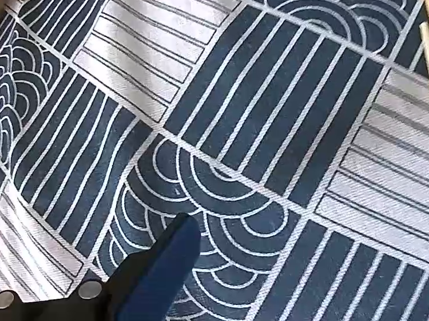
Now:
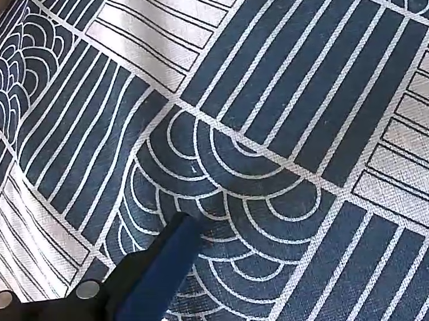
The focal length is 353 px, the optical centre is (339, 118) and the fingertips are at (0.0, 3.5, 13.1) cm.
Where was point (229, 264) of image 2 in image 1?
[210, 274]
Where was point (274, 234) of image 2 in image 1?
[249, 248]
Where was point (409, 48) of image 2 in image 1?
[365, 85]
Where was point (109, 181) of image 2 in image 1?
[100, 201]
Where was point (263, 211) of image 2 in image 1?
[238, 228]
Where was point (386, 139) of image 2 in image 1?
[343, 166]
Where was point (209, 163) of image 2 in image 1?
[190, 186]
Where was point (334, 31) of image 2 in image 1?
[299, 68]
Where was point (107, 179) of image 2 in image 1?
[98, 199]
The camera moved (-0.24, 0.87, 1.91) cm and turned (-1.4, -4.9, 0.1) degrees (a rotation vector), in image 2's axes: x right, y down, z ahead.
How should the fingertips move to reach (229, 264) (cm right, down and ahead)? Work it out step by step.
In image 1: (210, 274)
Lens distortion: too large to triangulate
Depth by eye ≈ 11.1 cm
Right of the camera ≈ -3.8 cm
Down from the camera ≈ 5.1 cm
Offset = (right, down, depth) − fingertips = (-3.8, 5.1, 11.1) − (0.0, 3.5, 13.1) = (-3.8, 1.6, -2.0) cm
Between the fingers? maybe
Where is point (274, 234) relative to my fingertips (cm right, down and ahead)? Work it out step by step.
In image 1: (249, 248)
Lens distortion: too large to triangulate
Depth by eye ≈ 11.4 cm
Right of the camera ≈ -2.2 cm
Down from the camera ≈ 3.9 cm
Offset = (right, down, depth) − fingertips = (-2.2, 3.9, 11.4) − (0.0, 3.5, 13.1) = (-2.2, 0.4, -1.7) cm
Between the fingers? maybe
